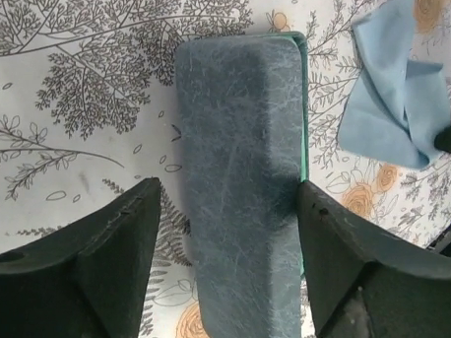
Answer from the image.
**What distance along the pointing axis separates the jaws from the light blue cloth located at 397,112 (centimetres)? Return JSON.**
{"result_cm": 11.4}

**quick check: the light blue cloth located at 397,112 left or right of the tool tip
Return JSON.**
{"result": "right"}

